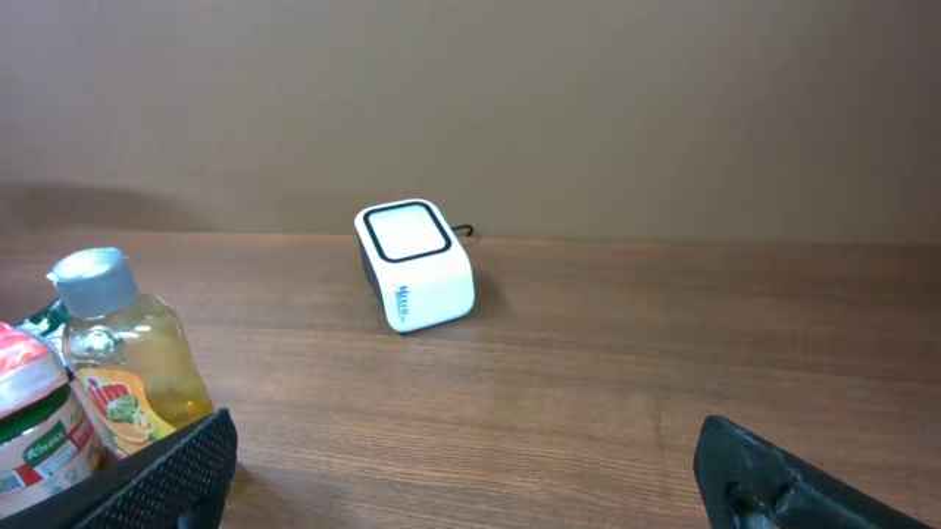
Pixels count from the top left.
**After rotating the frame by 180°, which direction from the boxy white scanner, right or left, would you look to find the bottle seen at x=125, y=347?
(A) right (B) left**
(A) right

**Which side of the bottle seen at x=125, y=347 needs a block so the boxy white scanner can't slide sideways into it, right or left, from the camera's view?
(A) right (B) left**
(A) right

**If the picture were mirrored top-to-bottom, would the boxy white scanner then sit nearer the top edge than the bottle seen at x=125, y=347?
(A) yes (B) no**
(B) no

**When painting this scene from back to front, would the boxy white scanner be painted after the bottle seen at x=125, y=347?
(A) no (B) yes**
(A) no

